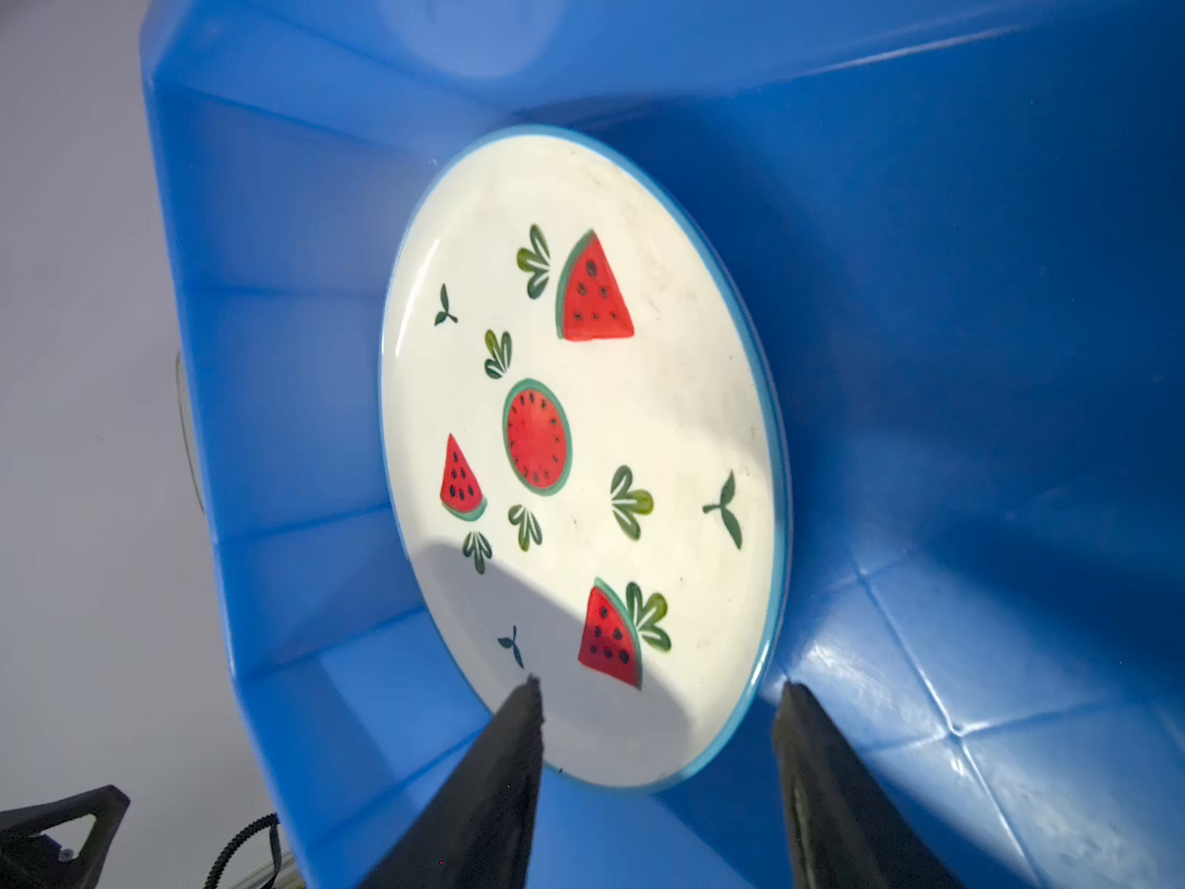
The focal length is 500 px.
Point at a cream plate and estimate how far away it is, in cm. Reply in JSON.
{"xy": [579, 412], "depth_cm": 16.7}
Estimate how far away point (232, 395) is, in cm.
19.7
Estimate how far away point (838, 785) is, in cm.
6.6
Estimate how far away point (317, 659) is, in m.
0.233
